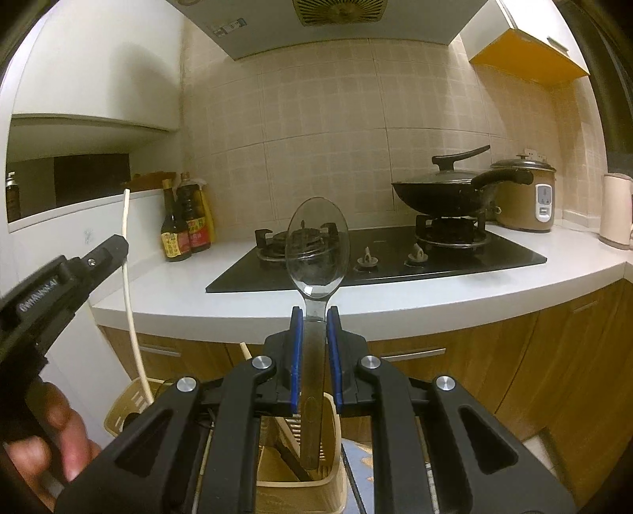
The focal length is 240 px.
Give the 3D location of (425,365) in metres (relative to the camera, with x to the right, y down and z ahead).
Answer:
(0.188, 0.184, 0.359)

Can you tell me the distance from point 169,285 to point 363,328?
0.454 m

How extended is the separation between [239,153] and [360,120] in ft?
1.527

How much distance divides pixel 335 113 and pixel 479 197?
0.578 m

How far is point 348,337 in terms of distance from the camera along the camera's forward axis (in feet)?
0.312

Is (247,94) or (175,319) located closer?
(175,319)

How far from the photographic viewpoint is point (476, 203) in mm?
468

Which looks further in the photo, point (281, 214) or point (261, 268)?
point (281, 214)

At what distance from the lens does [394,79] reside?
2.282 ft

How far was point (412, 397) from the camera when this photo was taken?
0.064 m

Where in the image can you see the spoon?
[317,245]

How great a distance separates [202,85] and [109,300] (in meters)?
0.895

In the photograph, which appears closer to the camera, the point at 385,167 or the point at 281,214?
the point at 385,167

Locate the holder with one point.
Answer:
(303, 497)

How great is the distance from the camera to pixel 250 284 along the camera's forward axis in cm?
45.4

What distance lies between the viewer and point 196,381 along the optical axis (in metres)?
0.066

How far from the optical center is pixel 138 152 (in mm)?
846

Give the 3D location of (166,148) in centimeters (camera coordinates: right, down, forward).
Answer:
(-64.6, -47.6, 83.3)

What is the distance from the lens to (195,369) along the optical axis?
1.341 feet
